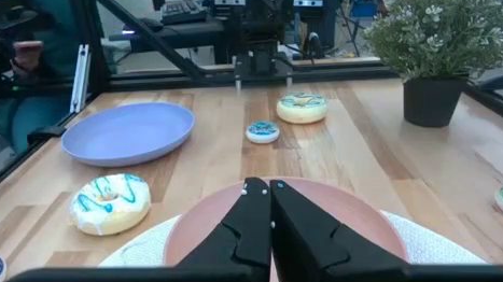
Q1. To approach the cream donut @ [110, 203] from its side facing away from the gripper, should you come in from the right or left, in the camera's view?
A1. left

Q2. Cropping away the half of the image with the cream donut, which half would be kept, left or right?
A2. right

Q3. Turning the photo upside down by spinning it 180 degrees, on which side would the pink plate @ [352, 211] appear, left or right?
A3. left

